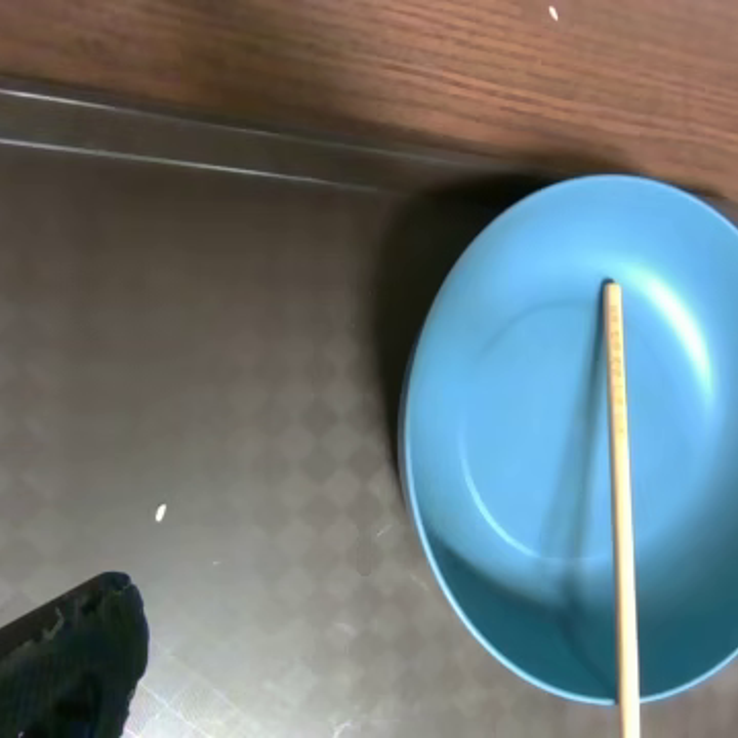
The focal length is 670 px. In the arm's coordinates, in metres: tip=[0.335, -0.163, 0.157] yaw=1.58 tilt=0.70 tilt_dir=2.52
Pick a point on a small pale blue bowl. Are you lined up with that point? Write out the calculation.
Small pale blue bowl: pixel (505, 408)
Going straight down, the gripper lands at: (245, 499)
Gap right in the picture: about 0.106 m
Gap up in the picture: about 0.035 m
Picture right, in the arm's axes = (cos(yaw), sin(yaw)) = (cos(1.58), sin(1.58)) = (-0.009, 1.000)
Picture up, in the arm's axes = (-sin(yaw), cos(yaw)) = (-1.000, -0.009)
Move = gap right * picture right + gap up * picture up = 0.106 * (-0.009, 1.000) + 0.035 * (-1.000, -0.009) = (-0.036, 0.106) m
Target = tip + move = (0.335, -0.163) + (-0.036, 0.106) = (0.299, -0.057) m
Length of the move = sqrt((-0.036)^2 + 0.106^2) = 0.112 m
Lined up (within 0.02 m)? 0.112 >= 0.02, so no
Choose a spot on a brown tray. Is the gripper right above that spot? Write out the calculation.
Brown tray: pixel (111, 288)
Going straight down, the gripper lands at: (245, 499)
Gap right in the picture: about -0.047 m
Gap up in the picture: about 0.073 m
Picture right, in the arm's axes = (cos(yaw), sin(yaw)) = (cos(1.58), sin(1.58)) = (-0.009, 1.000)
Picture up, in the arm's axes = (-sin(yaw), cos(yaw)) = (-1.000, -0.009)
Move = gap right * picture right + gap up * picture up = -0.047 * (-0.009, 1.000) + 0.073 * (-1.000, -0.009) = (-0.073, -0.048) m
Target = tip + move = (0.335, -0.163) + (-0.073, -0.048) = (0.262, -0.211) m
Length of the move = sqrt((-0.073)^2 + (-0.048)^2) = 0.087 m
Lined up (within 0.02 m)? 0.087 >= 0.02, so no
